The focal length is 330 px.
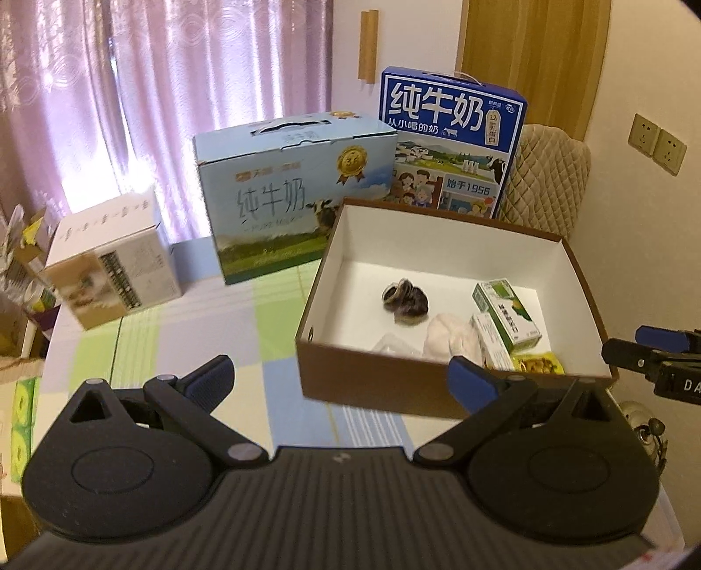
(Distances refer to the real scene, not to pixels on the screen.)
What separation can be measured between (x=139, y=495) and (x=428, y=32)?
75.2cm

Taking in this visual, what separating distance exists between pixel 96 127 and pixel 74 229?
0.978 meters

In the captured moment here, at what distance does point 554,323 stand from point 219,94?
133.4cm

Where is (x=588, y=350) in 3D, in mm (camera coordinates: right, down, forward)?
(300, 86, 309)

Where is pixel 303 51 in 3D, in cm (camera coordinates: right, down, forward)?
(-14.6, -86.5, 101.5)

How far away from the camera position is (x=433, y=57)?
53.2 centimetres

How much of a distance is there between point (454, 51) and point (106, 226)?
25.32 inches

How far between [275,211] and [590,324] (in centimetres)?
43.7

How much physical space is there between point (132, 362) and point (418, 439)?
0.378 meters

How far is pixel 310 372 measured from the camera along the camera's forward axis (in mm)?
309

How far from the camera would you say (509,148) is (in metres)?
0.440

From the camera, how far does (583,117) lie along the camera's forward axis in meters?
0.627

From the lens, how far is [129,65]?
2.700 ft

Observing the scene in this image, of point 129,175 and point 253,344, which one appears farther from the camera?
point 129,175

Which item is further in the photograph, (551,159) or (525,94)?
(551,159)

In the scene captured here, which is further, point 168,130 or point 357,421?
point 168,130

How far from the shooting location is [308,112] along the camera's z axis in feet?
3.942

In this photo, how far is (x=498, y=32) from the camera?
1.416ft

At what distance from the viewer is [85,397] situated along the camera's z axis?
6.8cm

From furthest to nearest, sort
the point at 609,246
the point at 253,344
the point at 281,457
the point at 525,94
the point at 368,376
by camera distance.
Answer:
the point at 609,246 → the point at 525,94 → the point at 253,344 → the point at 368,376 → the point at 281,457

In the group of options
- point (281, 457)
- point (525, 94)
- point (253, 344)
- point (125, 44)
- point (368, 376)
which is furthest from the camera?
point (125, 44)

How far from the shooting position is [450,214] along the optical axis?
1.425ft

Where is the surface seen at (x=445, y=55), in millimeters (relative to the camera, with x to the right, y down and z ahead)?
(198, -428, 494)
